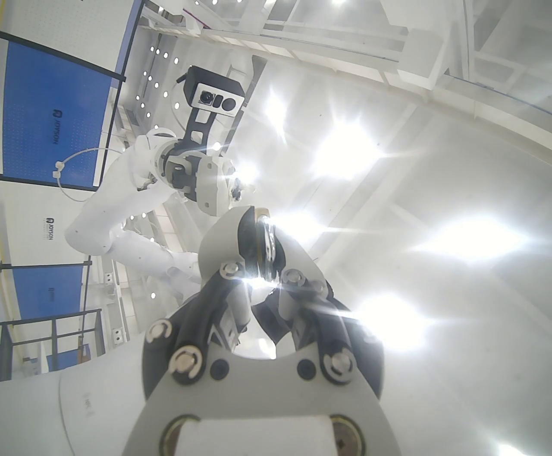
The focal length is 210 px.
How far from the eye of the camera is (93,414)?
0.31 m

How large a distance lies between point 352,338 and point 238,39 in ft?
21.24

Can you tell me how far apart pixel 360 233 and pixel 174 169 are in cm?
474.0

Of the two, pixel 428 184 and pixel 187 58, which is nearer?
pixel 428 184

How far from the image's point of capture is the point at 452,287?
10.712 ft

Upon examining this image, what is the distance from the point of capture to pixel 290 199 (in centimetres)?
507.5

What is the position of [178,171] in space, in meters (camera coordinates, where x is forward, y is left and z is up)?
(0.217, 0.095, 0.059)

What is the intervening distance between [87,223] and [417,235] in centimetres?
463.9

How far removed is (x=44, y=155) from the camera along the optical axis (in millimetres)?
2217

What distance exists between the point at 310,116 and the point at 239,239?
5.27 meters

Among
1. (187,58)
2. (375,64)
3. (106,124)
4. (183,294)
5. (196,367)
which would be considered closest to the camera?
(196,367)

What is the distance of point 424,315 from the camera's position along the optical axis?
3584 mm

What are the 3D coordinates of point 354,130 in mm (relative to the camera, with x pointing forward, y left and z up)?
(4274, -1819, 2042)

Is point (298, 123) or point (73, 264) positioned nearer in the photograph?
point (73, 264)

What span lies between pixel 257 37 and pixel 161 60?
4005 mm

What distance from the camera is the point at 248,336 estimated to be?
1.546 ft

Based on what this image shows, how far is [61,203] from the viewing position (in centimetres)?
261.6

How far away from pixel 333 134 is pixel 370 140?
0.78 metres

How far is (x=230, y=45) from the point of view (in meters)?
5.25

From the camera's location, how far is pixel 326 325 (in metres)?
0.07

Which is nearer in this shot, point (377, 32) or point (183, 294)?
point (183, 294)

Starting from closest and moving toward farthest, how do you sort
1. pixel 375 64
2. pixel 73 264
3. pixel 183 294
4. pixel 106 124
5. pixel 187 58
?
pixel 183 294 → pixel 106 124 → pixel 73 264 → pixel 375 64 → pixel 187 58

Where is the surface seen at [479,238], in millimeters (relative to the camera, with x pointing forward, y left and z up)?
(2995, -3288, -176)
